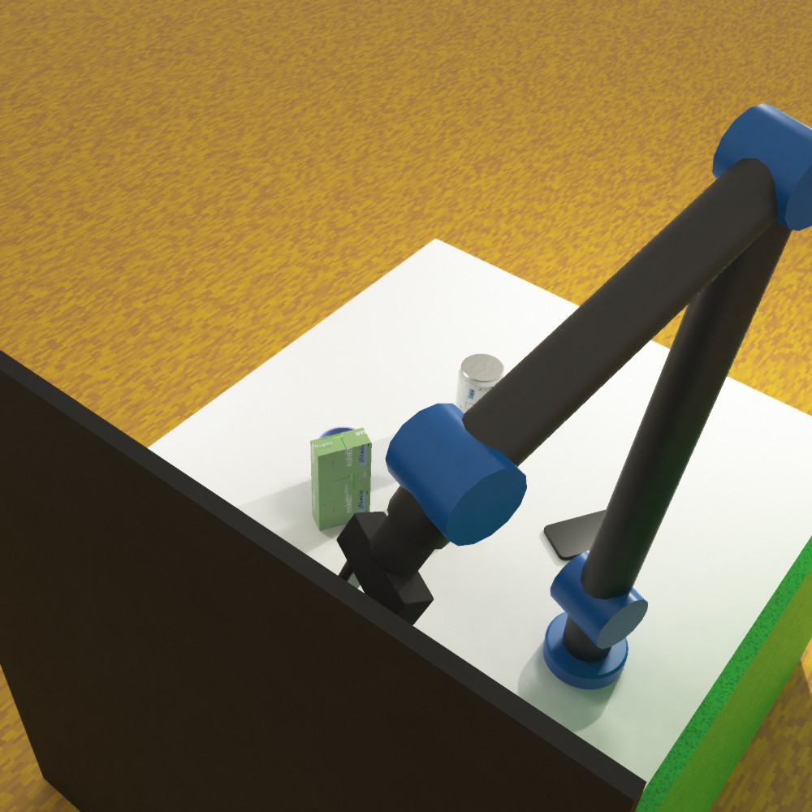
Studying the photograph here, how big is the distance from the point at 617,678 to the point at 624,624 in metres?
0.131

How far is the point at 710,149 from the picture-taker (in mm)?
3998

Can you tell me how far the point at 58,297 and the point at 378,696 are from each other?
248.2 centimetres

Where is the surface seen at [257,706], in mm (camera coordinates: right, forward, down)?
(-166, 1223, 337)

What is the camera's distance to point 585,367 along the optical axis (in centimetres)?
102.7

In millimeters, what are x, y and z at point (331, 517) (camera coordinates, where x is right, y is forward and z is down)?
(-120, 1762, 180)

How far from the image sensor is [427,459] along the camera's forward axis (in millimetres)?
997

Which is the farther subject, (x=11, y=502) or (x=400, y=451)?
(x=11, y=502)

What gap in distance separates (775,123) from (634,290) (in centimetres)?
23.5

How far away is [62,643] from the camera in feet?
5.122

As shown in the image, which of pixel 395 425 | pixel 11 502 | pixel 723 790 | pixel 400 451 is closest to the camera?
pixel 400 451

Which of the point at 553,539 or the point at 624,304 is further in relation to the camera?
the point at 553,539

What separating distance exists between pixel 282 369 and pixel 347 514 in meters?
0.402

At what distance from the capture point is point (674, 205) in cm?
371.3

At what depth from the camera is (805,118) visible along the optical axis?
13.779 ft

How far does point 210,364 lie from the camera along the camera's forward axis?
3027mm

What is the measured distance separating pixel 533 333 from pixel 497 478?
1216 mm

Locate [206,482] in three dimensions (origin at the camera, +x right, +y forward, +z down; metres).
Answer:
(-0.337, 1.841, 0.130)

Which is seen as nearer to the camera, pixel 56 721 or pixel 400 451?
pixel 400 451

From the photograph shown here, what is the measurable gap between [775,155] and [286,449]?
1.058 metres

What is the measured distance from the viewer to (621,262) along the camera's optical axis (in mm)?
3459

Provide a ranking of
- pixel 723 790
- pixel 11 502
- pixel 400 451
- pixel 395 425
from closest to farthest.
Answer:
pixel 400 451 → pixel 11 502 → pixel 395 425 → pixel 723 790

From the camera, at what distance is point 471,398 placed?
189.2cm
